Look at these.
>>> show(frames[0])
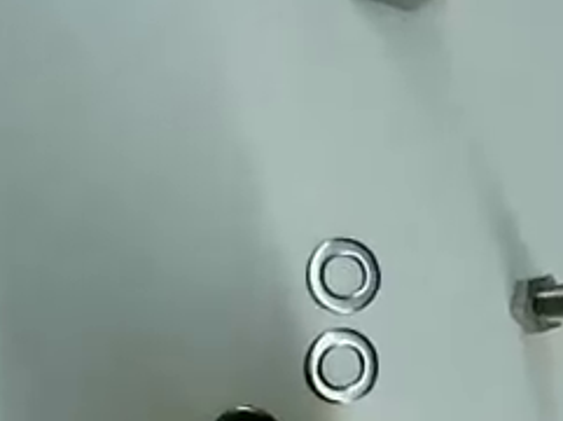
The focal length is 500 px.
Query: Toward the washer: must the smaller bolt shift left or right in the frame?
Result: left
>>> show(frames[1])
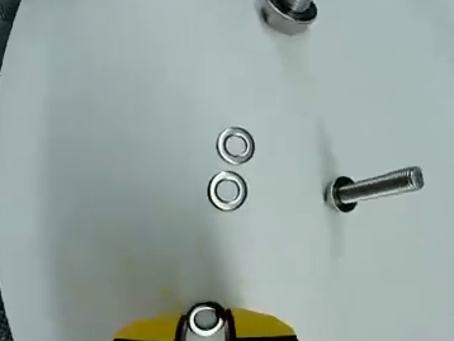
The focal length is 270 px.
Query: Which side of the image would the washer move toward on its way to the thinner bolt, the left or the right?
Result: right
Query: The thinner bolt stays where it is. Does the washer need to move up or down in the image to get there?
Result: down
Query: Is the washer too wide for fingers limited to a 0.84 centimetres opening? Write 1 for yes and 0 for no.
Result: 1
